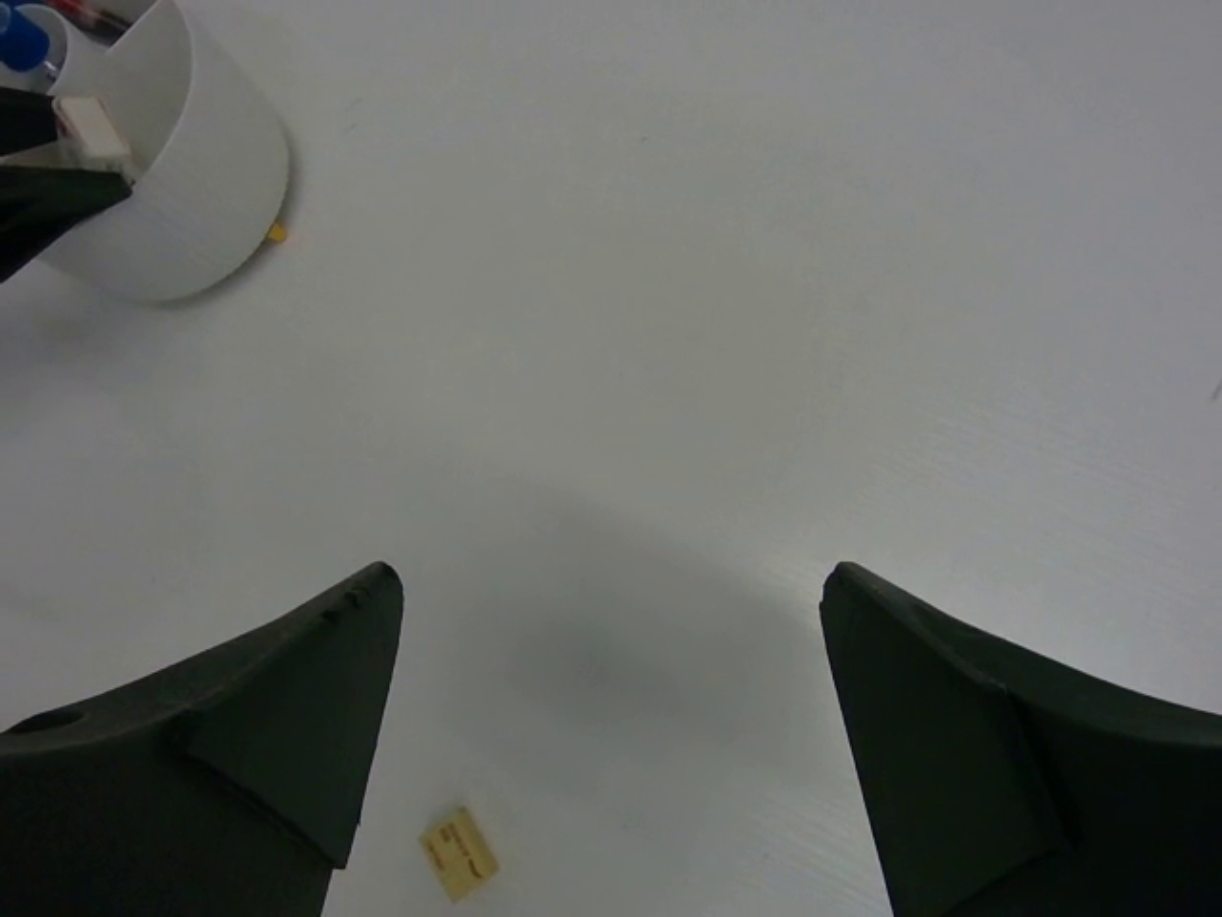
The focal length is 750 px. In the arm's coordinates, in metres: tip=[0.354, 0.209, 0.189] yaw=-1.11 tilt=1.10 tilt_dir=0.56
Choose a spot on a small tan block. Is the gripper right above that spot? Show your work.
Small tan block: at (464, 864)
Going straight down, the gripper lands at: (706, 622)
Offset right in the image ≈ -0.109 m
Offset up in the image ≈ -0.102 m
Image right, in the arm's axes = (cos(yaw), sin(yaw)) = (cos(-1.11), sin(-1.11)) = (0.445, -0.896)
Image up, in the arm's axes = (-sin(yaw), cos(yaw)) = (0.896, 0.445)
Move = offset right × image right + offset up × image up = -0.109 × (0.445, -0.896) + (-0.102) × (0.896, 0.445) = (-0.140, 0.052) m
Target = tip + move = (0.354, 0.209) + (-0.140, 0.052) = (0.214, 0.261) m
Distance to move = √((-0.140)² + 0.052²) = 0.149 m
Lined up (within 0.02 m)? 0.149 ≥ 0.02, so no
